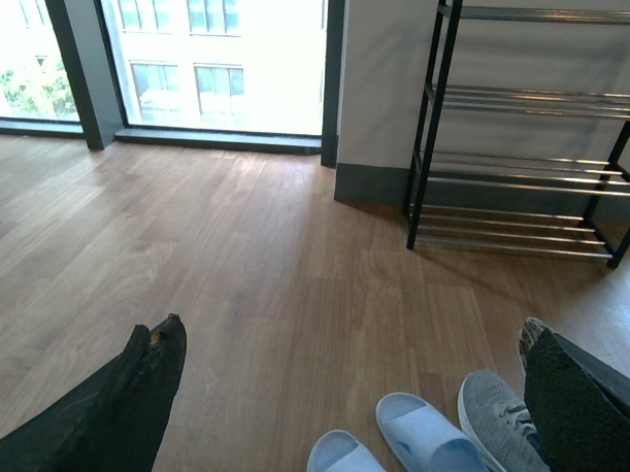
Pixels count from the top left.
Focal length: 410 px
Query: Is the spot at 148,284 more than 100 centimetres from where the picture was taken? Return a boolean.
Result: False
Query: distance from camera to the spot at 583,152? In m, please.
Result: ~1.030 metres.
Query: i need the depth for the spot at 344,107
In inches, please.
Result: ~41.8 inches.
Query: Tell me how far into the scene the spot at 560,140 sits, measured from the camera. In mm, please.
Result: ~1022 millimetres.
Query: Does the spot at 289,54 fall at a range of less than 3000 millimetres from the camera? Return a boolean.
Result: True
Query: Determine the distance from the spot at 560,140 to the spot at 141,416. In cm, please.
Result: ~117.5 centimetres.
